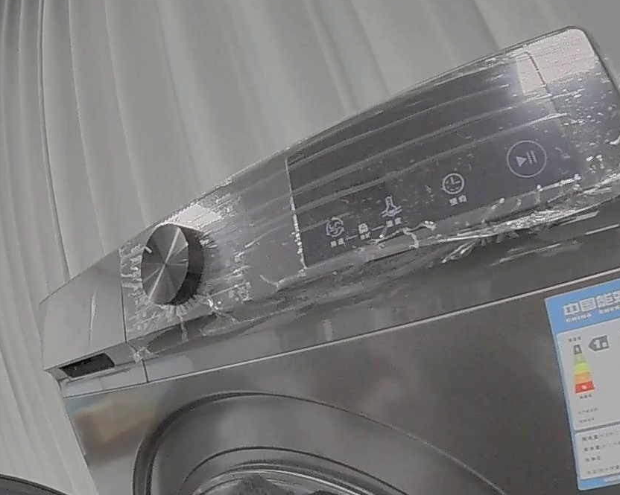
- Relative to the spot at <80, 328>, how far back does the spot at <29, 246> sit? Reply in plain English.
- 89.3 cm behind.
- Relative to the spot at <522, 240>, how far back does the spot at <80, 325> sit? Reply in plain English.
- 19.4 cm behind.
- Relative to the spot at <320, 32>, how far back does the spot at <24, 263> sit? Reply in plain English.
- 48.2 cm behind.
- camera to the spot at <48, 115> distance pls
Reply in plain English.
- Approximately 115.9 cm.
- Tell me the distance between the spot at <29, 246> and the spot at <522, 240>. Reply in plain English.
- Just about 157.6 cm.
